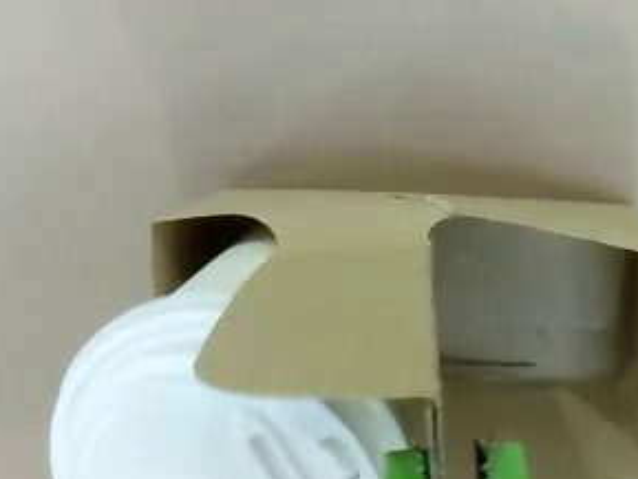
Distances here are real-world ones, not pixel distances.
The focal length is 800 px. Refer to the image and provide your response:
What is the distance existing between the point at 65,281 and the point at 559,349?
0.749 ft

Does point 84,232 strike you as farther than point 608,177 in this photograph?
Yes

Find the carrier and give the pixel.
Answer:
[327,310]

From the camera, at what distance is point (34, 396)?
0.389 meters

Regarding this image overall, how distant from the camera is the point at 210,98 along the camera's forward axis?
333mm

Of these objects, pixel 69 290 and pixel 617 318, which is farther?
pixel 69 290

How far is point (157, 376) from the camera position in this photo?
0.604ft

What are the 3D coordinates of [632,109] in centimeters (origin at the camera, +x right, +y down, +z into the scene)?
(12.7, -5.5, 30.9)

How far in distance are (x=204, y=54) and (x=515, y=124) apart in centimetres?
13.2

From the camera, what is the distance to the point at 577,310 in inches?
12.71

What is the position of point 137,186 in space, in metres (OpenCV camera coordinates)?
(-0.080, -0.024, 0.349)

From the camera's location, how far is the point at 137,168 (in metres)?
0.346

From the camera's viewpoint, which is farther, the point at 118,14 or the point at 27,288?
the point at 27,288

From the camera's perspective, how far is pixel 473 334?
13.14 inches

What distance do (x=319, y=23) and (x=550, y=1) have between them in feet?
0.306

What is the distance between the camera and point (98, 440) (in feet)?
0.627

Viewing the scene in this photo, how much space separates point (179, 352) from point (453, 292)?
174 millimetres

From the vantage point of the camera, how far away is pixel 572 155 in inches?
12.51
